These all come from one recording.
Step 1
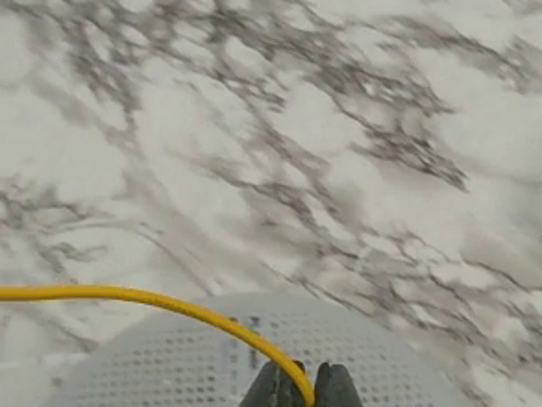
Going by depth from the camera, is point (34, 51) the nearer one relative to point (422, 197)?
Nope
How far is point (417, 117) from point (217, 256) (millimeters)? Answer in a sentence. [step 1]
They're about 149 millimetres apart.
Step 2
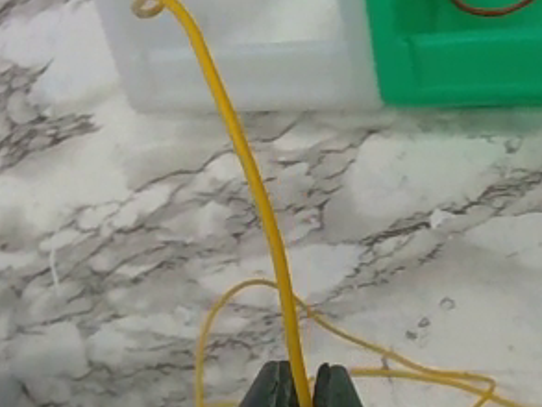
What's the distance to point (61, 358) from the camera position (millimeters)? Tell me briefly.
Roughly 387 millimetres.
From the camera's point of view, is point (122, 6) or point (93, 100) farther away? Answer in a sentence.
I'd go with point (93, 100).
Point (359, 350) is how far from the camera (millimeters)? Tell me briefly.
326 millimetres or so.
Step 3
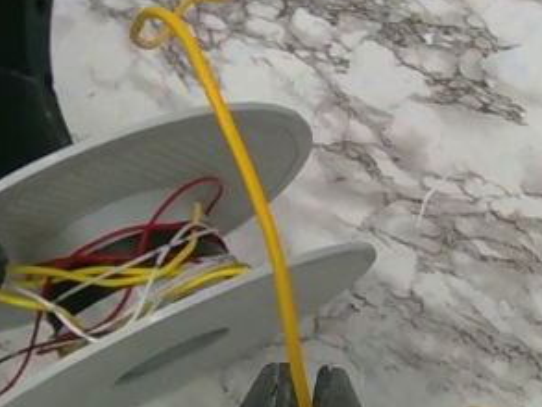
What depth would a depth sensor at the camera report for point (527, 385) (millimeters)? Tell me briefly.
395 millimetres from the camera.
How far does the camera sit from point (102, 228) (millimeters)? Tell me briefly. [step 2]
403 millimetres or so.
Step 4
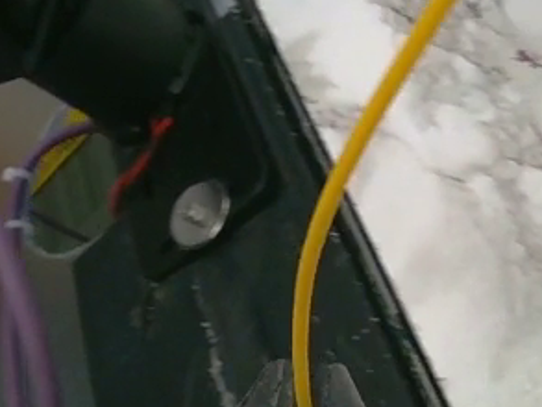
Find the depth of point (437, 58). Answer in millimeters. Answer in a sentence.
It's roughly 279 millimetres from the lens.
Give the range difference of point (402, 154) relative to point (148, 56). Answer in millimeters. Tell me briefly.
-68 millimetres, approximately.
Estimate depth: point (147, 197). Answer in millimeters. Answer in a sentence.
The camera is 345 millimetres from point (147, 197).
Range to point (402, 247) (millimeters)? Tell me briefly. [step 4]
Estimated at 257 millimetres.
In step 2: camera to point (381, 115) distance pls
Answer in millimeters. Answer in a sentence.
It's roughly 360 millimetres from the lens.
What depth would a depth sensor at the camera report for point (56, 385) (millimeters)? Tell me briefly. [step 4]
Depth: 343 millimetres.
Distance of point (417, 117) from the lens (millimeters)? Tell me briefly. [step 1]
About 488 millimetres from the camera.
